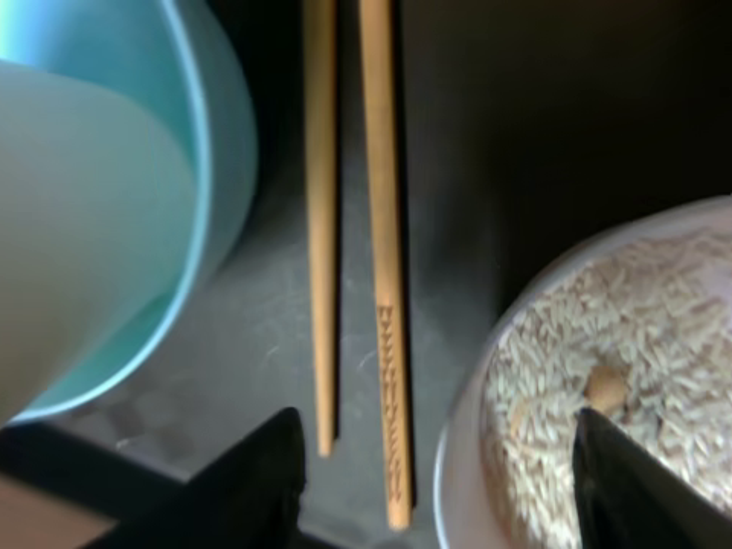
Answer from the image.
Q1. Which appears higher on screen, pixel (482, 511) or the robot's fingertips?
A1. the robot's fingertips

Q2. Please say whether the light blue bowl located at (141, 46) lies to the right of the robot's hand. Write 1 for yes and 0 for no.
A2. 0

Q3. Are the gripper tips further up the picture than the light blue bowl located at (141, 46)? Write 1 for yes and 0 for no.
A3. 0

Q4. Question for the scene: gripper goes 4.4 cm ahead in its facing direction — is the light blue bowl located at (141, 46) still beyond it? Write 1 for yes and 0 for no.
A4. 1

